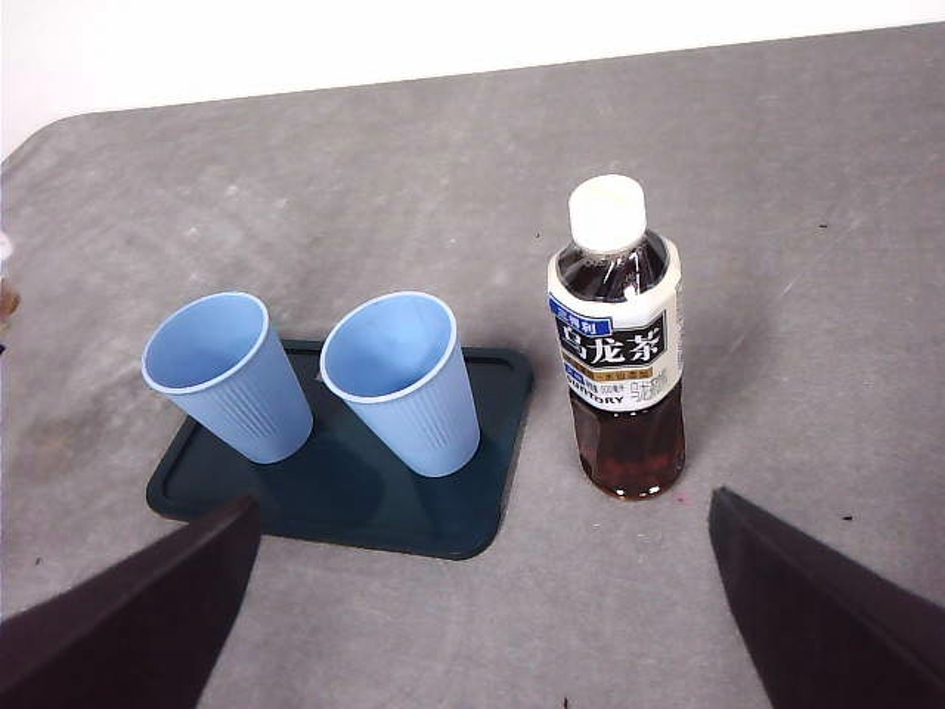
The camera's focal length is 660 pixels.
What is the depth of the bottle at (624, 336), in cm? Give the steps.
Physical size ≈ 5.4 cm
Edge pixels: (560, 340), (681, 333)
Size in pixels = √((681 - 560)² + (340 - 333)²) = 121 px
Distance = focal length · physical size / size in pixels = 660 · 5.4 / 121 = 29.5 cm
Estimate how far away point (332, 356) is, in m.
0.390
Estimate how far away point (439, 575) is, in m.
0.399
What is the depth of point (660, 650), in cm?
34.8
